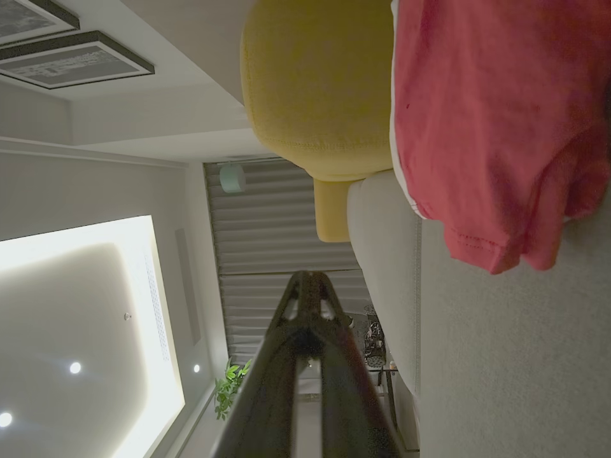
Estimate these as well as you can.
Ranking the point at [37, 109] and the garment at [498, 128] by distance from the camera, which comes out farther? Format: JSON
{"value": "point at [37, 109]"}
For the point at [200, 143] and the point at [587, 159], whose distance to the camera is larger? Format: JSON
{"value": "point at [200, 143]"}
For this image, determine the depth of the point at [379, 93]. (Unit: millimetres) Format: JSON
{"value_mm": 555}
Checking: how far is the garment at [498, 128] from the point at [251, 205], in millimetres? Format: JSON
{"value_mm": 3880}
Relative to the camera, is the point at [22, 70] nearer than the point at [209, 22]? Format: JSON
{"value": false}
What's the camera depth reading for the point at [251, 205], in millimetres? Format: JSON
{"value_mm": 3939}
